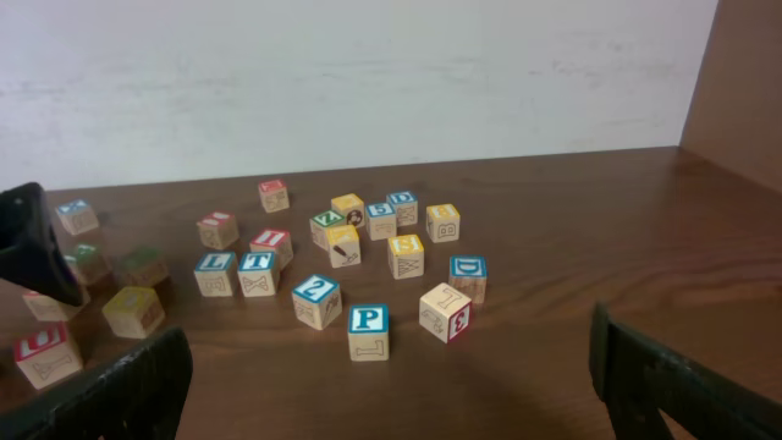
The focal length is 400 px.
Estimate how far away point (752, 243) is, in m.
0.41
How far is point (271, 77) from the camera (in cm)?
54.7
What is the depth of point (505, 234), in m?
0.45
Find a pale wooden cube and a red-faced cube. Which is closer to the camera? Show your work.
Pale wooden cube: pixel (446, 304), depth ≈ 30.9 cm
Red-faced cube: pixel (273, 240), depth ≈ 39.7 cm
Depths: 30.9 < 39.7
Answer: pale wooden cube
